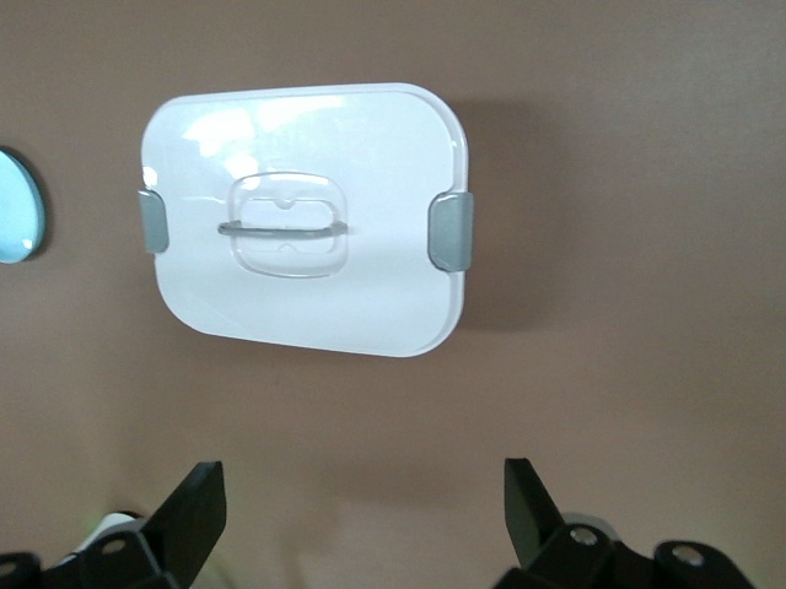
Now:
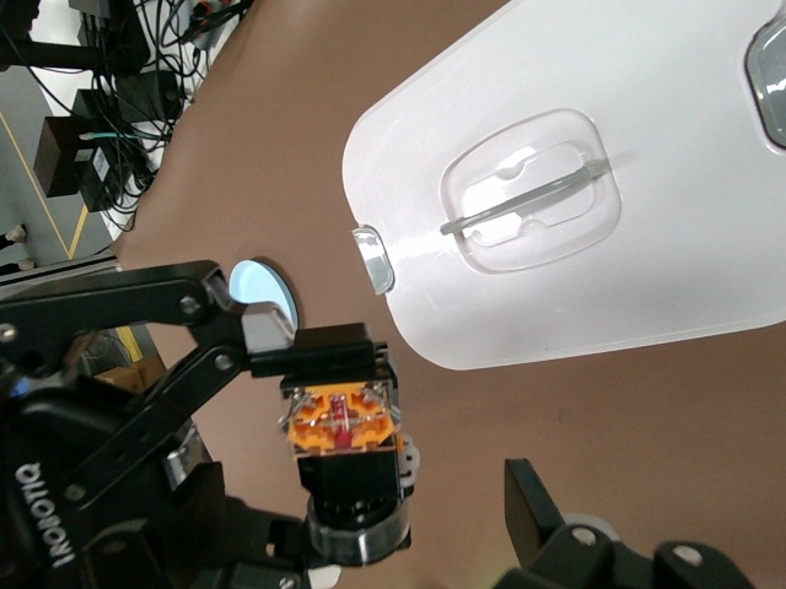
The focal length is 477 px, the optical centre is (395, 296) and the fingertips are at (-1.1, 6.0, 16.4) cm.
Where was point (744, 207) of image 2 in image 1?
[408, 287]
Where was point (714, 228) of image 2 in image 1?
[391, 293]
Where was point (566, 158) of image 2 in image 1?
[322, 212]
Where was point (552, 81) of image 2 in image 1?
[328, 157]
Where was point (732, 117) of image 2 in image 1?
[416, 234]
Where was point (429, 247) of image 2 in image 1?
[205, 232]
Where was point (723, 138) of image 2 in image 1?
[409, 243]
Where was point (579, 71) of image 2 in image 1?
[346, 160]
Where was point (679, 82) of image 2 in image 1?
[397, 200]
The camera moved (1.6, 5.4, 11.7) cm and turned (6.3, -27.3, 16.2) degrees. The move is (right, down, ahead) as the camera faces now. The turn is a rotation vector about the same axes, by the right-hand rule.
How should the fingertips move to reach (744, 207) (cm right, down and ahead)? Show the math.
In image 1: (408, 287)
Lens distortion: small
With the camera's turn undone = (408, 287) rotated by (-6.3, 27.3, -16.2) degrees = (660, 303)
Disparity in y = 303 − 207 = 96 px
Pixels from centre = 303 − 296 = 7 px
Depth = (focal length × move down − pixels from centre × move ahead) ÷ disparity = (477 × 5.4 − 7 × 11.7) ÷ 96 = (2575.8 − 81.9) ÷ 96 = 2493.9 ÷ 96 = 26.0 cm
Right of the camera ≈ 19.3 cm
Down from the camera ≈ -4.9 cm
From the fingertips = (right, down, depth) − fingertips = (19.3, -4.9, 26.0) − (-1.1, 6.0, 16.4) = (20.4, -10.9, 9.6) cm
Would closing now pinch that exact spot? no
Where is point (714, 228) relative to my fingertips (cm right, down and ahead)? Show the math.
In image 1: (391, 293)
Lens distortion: small
With the camera's turn undone = (391, 293) rotated by (-6.3, 27.3, -16.2) degrees = (641, 315)
Disparity in y = 315 − 228 = 87 px
Pixels from centre = 315 − 296 = 19 px
Depth = (focal length × move down − pixels from centre × move ahead) ÷ disparity = (477 × 5.4 − 19 × 11.7) ÷ 87 = (2575.8 − 222.3) ÷ 87 = 2353.5 ÷ 87 = 27.1 cm
Right of the camera ≈ 18.3 cm
Down from the camera ≈ -3.9 cm
From the fingertips = (right, down, depth) − fingertips = (18.3, -3.9, 27.1) − (-1.1, 6.0, 16.4) = (19.4, -9.9, 10.7) cm
Would closing now pinch that exact spot? no
